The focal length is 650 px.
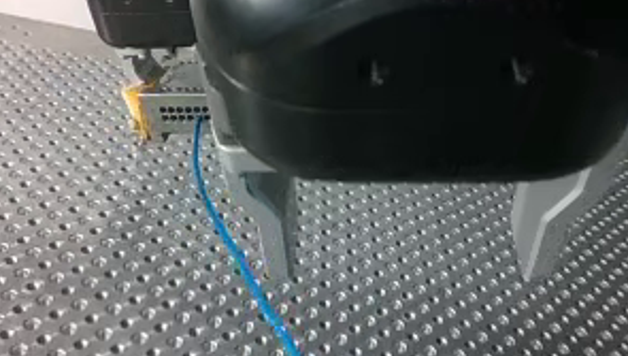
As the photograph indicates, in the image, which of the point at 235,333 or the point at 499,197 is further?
the point at 499,197

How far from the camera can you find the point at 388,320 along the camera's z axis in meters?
0.43

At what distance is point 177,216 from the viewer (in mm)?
493

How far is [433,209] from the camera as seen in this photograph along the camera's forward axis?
563 mm

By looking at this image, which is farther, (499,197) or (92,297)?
(499,197)

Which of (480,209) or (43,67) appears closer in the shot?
(480,209)

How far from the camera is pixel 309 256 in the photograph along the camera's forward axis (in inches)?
18.96

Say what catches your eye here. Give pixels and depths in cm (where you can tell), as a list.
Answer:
- table (60, 303): 39.9 cm
- blue cable (262, 308)

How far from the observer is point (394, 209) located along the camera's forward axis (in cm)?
55.2

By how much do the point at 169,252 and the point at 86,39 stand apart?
0.35 m

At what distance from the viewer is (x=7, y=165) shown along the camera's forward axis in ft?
1.66

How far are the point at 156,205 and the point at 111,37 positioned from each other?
23.1 centimetres

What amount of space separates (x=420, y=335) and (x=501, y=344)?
0.06 meters

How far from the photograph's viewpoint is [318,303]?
1.439 ft

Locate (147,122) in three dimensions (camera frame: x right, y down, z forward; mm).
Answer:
(-78, -26, 316)

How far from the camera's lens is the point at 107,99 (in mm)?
614

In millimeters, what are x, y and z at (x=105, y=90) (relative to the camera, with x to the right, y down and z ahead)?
(-194, -81, 628)

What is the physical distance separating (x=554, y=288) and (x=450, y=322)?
11.1 cm
